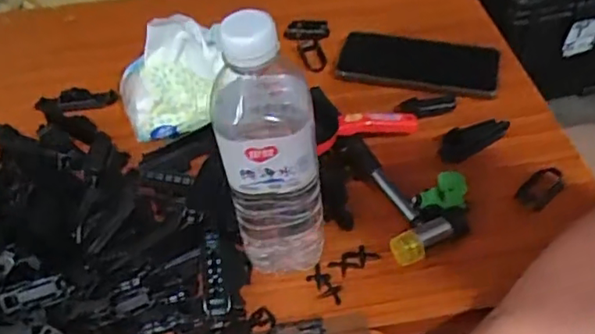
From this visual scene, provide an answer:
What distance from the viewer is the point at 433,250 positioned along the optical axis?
0.47 m

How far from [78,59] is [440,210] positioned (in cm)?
43.7

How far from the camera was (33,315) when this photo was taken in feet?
1.35

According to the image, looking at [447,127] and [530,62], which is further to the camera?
[530,62]

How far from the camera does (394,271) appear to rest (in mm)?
465

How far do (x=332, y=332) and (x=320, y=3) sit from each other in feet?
1.37

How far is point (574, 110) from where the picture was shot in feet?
5.11

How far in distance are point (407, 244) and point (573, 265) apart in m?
0.12

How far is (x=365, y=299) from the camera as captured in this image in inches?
17.63

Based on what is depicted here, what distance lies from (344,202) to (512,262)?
0.14 metres

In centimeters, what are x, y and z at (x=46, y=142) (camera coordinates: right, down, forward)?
(-24.1, -2.4, 57.2)

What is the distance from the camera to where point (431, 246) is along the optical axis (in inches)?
18.36

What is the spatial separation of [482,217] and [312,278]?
151 millimetres

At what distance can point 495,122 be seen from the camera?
557 millimetres

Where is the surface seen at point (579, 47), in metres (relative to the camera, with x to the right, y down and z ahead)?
(0.682, -0.290, 1.442)

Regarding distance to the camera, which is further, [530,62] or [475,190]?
[530,62]

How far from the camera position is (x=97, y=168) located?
0.52 meters

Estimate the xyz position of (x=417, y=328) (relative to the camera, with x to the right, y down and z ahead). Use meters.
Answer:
(0.089, 0.120, 0.443)

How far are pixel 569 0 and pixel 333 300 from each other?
1.18 metres

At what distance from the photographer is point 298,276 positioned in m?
0.46

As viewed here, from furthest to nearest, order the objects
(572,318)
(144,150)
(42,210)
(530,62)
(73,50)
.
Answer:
(530,62) > (73,50) > (144,150) > (42,210) > (572,318)

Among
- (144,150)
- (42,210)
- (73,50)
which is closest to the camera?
(42,210)

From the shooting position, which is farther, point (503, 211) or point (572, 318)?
point (503, 211)
